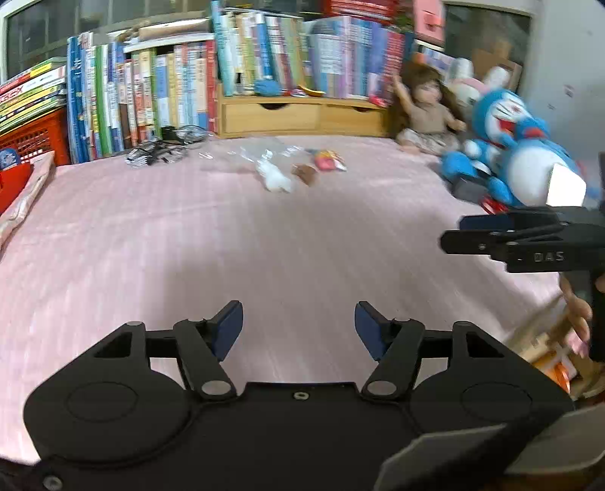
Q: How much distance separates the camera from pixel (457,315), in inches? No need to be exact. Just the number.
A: 10
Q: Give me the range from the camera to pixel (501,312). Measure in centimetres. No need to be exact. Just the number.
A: 26
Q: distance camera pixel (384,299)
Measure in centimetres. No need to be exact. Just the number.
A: 27
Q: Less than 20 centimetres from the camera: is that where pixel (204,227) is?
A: no
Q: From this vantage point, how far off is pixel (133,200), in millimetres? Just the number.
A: 368
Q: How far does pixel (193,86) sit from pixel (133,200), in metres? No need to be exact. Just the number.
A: 0.34
